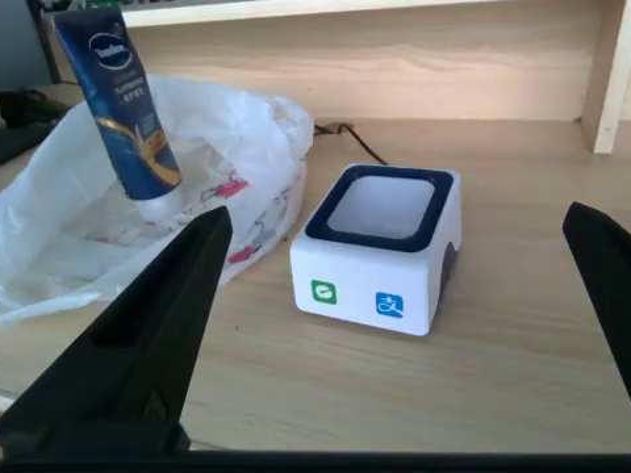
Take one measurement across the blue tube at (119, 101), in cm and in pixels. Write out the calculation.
Actual span ≈ 5.9 cm
Edge pixels: (90, 113), (149, 90)
Apparent span = √((149 − 90)² + (113 − 90)²) = 63 px
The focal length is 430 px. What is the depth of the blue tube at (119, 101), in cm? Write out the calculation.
Distance = focal length × actual span ÷ apparent span = 430 × 5.9 ÷ 63 = 40.3 cm
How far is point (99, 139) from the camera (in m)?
0.46
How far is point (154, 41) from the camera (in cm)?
66.8
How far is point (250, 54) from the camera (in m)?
0.64
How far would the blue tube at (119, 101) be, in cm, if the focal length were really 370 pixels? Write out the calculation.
Distance = focal length × actual span ÷ apparent span = 370 × 5.9 ÷ 63 = 34.7 cm
